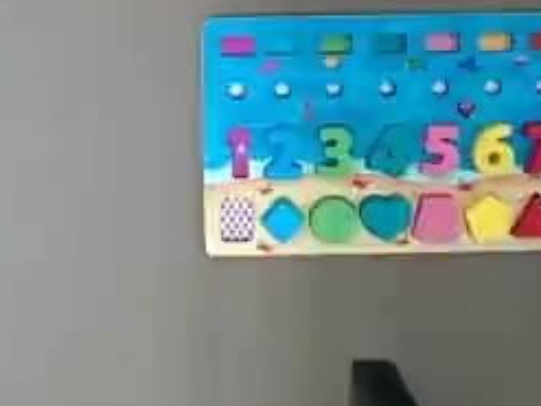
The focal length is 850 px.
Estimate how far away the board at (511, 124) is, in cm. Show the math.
Real size: about 17.8 cm
Endpoints: (510, 11), (514, 248)
Apparent size = sqrt((514 - 510)^2 + (248 - 11)^2) = 237 px
Depth = focal length * real size / apparent size = 850 * 17.8 / 237 = 63.8 cm
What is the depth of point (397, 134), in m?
0.62
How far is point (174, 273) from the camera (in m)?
0.65
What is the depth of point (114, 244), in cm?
64.2
